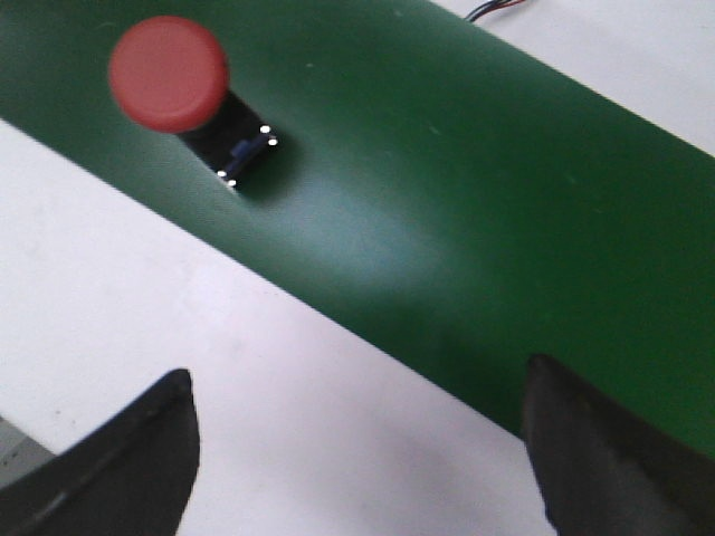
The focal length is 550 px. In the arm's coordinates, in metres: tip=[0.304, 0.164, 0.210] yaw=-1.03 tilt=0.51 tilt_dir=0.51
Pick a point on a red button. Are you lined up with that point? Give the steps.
Red button: pixel (168, 64)
Spot straight below the gripper: (361, 363)
Gap right in the picture ≈ -0.052 m
Gap up in the picture ≈ 0.090 m
Picture right, in the arm's axes = (cos(yaw), sin(yaw)) = (cos(-1.03), sin(-1.03)) = (0.515, -0.857)
Picture up, in the arm's axes = (-sin(yaw), cos(yaw)) = (0.857, 0.515)
Move = gap right × picture right + gap up × picture up = -0.052 × (0.515, -0.857) + 0.090 × (0.857, 0.515) = (0.050, 0.091) m
Target = tip + move = (0.304, 0.164) + (0.050, 0.091) = (0.354, 0.255) m
Distance to move = √(0.050² + 0.091²) = 0.104 m
Lined up (within 0.02 m)? 0.104 ≥ 0.02, so no
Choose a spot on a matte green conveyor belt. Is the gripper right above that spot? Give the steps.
Matte green conveyor belt: pixel (470, 209)
Spot straight below the gripper: (361, 363)
Gap right in the picture ≈ 0.050 m
Gap up in the picture ≈ 0.070 m
Picture right, in the arm's axes = (cos(yaw), sin(yaw)) = (cos(-1.03), sin(-1.03)) = (0.515, -0.857)
Picture up, in the arm's axes = (-sin(yaw), cos(yaw)) = (0.857, 0.515)
Move = gap right × picture right + gap up × picture up = 0.050 × (0.515, -0.857) + 0.070 × (0.857, 0.515) = (0.086, -0.007) m
Target = tip + move = (0.304, 0.164) + (0.086, -0.007) = (0.390, 0.157) m
Distance to move = √(0.086² + (-0.007)²) = 0.086 m
Lined up (within 0.02 m)? 0.086 ≥ 0.02, so no
